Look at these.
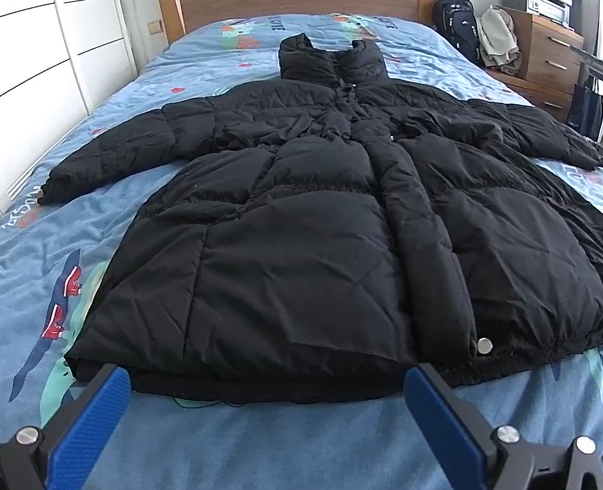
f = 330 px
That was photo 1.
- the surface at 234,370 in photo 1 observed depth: 21.3 cm.
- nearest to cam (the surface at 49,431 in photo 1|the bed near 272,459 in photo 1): The surface at 49,431 in photo 1.
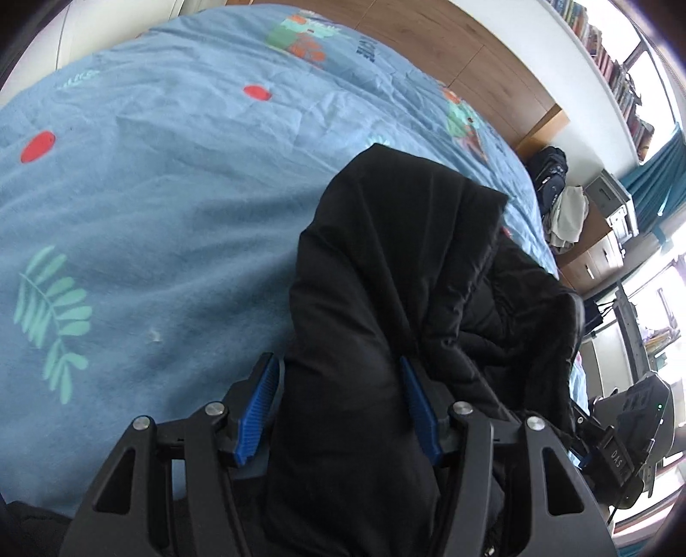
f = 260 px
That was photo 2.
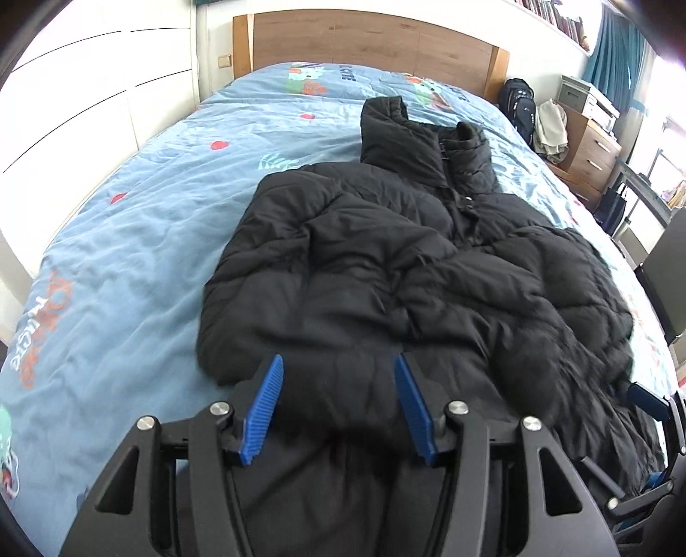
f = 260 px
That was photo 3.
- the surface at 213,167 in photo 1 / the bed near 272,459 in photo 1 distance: 30.9 cm.
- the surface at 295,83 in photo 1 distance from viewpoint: 62.6 cm.
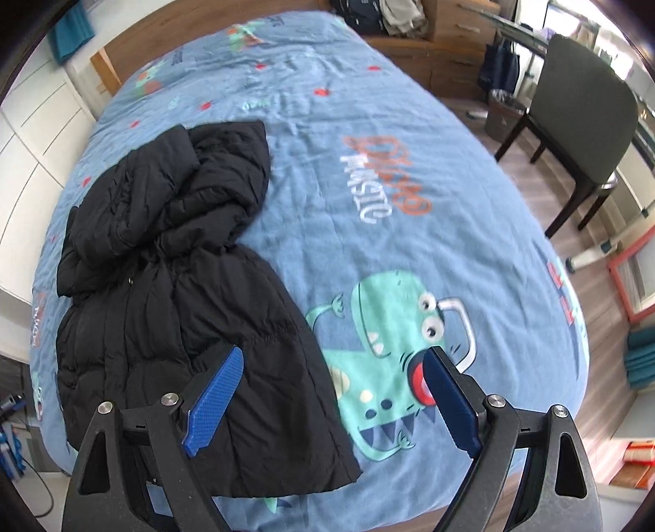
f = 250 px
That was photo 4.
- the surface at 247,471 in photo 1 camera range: 19.8 cm.
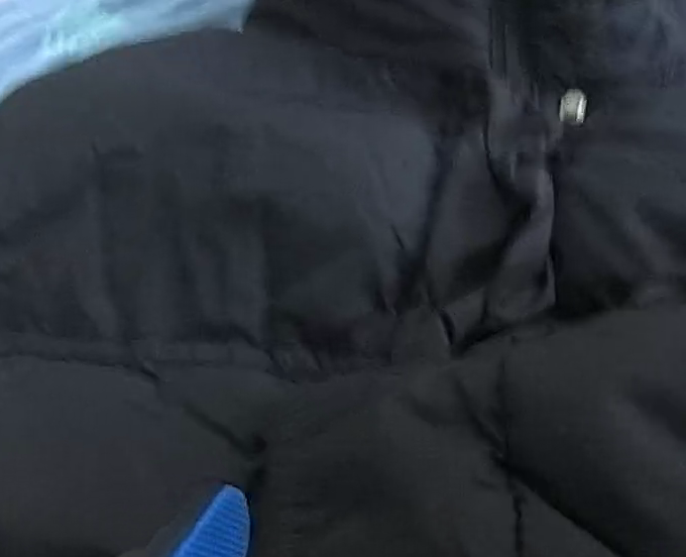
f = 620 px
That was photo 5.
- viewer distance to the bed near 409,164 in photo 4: 39.1 cm.
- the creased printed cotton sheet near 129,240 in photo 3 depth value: 30.4 cm.
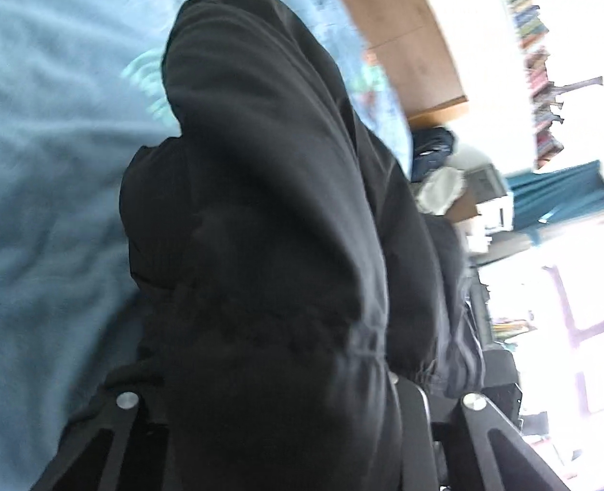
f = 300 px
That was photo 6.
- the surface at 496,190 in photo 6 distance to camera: 156.7 cm.
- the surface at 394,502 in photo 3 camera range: 11.2 cm.
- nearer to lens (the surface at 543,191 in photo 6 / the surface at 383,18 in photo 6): The surface at 383,18 in photo 6.
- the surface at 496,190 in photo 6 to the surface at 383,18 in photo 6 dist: 122.8 cm.
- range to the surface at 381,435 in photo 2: 8.7 cm.
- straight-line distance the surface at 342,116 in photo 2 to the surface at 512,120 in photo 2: 104.7 cm.
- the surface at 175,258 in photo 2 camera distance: 13.3 cm.
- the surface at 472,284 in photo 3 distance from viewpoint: 17.8 cm.
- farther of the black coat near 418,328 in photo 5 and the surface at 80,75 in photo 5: The surface at 80,75 in photo 5.
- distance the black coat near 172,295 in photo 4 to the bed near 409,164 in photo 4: 42.0 cm.
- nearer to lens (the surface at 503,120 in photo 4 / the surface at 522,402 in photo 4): The surface at 522,402 in photo 4.
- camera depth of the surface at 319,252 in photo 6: 7.2 cm.
